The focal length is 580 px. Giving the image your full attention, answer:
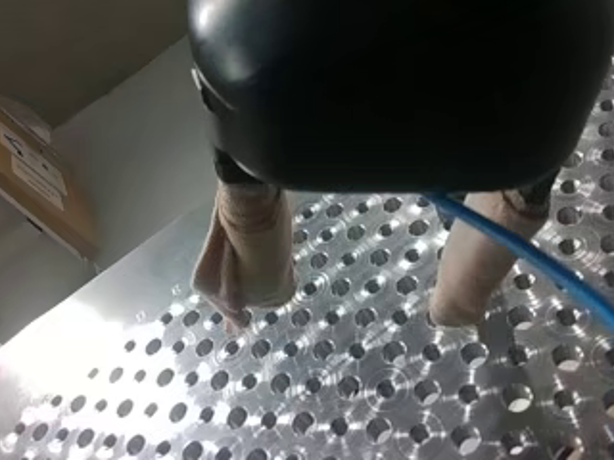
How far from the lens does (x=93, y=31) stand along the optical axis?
214.8 cm

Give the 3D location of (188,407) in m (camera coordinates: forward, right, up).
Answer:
(0.229, -0.046, -0.069)

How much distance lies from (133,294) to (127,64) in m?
2.158

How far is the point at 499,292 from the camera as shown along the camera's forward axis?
19.9 cm

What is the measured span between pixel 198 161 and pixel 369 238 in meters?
1.484

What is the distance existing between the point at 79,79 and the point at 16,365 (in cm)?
211.6

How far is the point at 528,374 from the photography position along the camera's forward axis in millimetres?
176

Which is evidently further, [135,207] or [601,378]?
[135,207]

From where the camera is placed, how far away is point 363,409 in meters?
0.194

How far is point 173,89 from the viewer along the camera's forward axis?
2.046 meters

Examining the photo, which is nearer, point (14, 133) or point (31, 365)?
point (31, 365)

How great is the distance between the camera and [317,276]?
243 millimetres

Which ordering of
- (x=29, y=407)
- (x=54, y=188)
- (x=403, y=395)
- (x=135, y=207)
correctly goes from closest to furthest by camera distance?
(x=403, y=395) → (x=29, y=407) → (x=54, y=188) → (x=135, y=207)

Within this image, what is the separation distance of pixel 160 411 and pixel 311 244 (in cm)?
9.2

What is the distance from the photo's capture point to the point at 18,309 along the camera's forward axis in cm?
145.1

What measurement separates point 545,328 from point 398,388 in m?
0.052

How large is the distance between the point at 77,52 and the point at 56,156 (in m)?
0.567

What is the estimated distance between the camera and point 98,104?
7.390 ft

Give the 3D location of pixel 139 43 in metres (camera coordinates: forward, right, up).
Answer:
(2.246, -0.625, 0.698)

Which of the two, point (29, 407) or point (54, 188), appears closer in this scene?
point (29, 407)

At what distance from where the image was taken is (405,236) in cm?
23.5

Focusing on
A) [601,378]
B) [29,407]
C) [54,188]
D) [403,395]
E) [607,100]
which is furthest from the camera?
[54,188]

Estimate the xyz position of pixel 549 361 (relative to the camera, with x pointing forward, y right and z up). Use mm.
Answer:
(176, 75, -41)
